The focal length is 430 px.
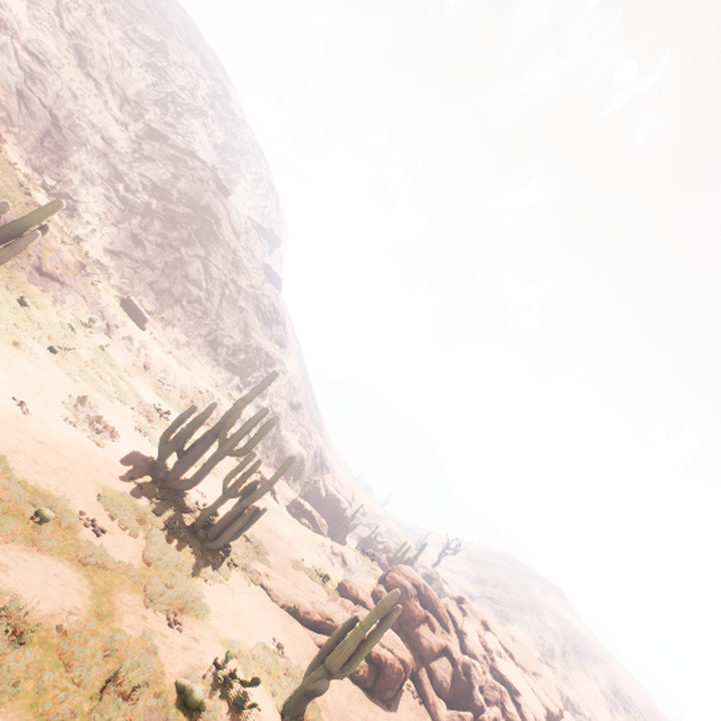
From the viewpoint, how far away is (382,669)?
1539 centimetres

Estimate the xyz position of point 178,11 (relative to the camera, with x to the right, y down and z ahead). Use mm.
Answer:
(-31791, -61542, 76435)

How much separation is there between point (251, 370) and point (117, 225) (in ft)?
61.1

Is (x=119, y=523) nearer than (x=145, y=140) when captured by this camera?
Yes

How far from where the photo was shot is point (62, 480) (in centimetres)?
1027

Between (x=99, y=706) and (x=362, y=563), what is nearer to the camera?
(x=99, y=706)

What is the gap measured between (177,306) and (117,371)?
70.2 ft

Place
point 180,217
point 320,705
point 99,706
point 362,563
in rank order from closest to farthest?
point 99,706 → point 320,705 → point 362,563 → point 180,217

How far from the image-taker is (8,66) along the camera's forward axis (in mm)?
36507

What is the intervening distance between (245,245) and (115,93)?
23646mm

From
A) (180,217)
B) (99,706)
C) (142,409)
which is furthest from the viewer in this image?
(180,217)

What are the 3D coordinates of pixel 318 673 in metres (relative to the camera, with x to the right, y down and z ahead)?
(-0.94, 7.14, 9.96)

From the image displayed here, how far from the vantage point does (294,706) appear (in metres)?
9.76

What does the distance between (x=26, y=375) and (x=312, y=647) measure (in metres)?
12.4

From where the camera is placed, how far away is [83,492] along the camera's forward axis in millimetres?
10674

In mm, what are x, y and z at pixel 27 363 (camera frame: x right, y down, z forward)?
(-10701, 91, 14415)

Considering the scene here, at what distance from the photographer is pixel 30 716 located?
543cm

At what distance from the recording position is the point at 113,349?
81.5ft

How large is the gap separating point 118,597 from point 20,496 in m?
2.61

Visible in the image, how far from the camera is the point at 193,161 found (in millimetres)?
59649

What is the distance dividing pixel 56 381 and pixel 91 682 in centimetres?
1198

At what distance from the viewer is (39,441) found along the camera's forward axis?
1084 centimetres

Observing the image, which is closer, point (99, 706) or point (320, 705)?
point (99, 706)
